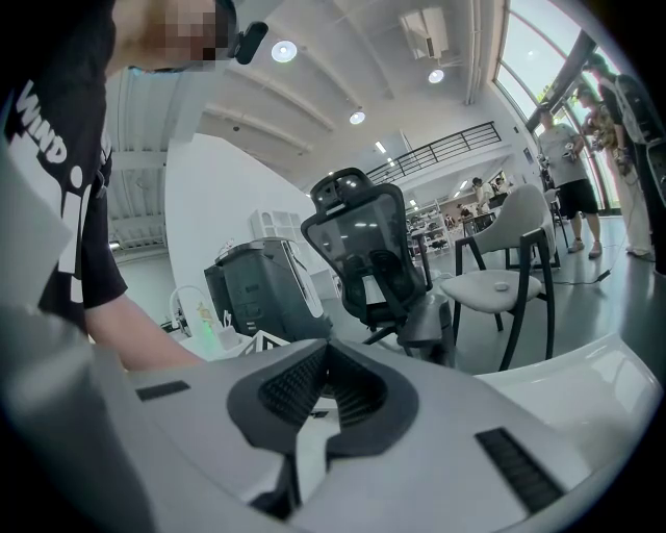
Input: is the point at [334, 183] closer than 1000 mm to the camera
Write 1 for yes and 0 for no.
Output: 1
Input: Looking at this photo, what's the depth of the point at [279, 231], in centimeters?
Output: 256.6 cm
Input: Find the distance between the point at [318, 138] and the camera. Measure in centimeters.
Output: 488.1 cm
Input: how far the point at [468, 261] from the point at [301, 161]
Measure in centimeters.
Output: 667.3 cm
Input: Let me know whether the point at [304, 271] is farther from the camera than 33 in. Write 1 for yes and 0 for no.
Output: 1
